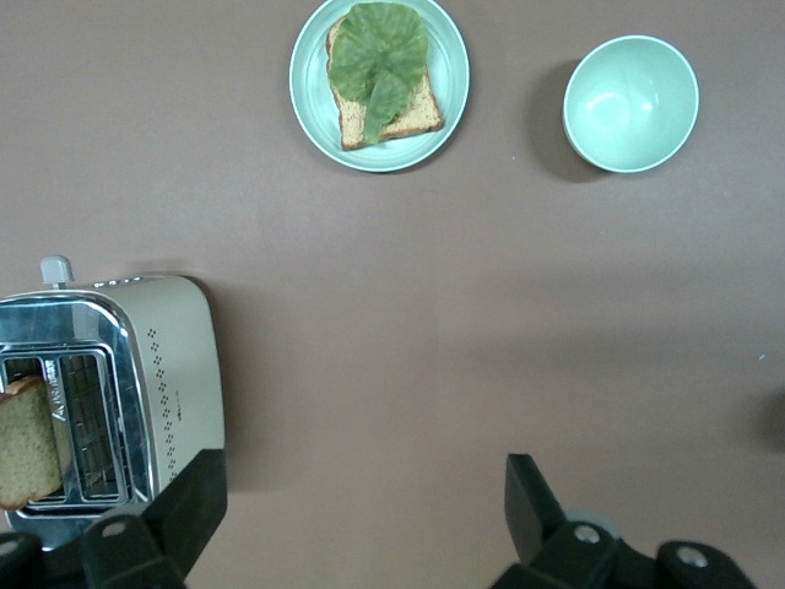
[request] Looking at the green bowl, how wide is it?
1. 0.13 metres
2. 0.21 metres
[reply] 1
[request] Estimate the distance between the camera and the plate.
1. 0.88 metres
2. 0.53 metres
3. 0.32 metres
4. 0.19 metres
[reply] 2
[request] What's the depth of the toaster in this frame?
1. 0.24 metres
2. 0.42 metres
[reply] 2
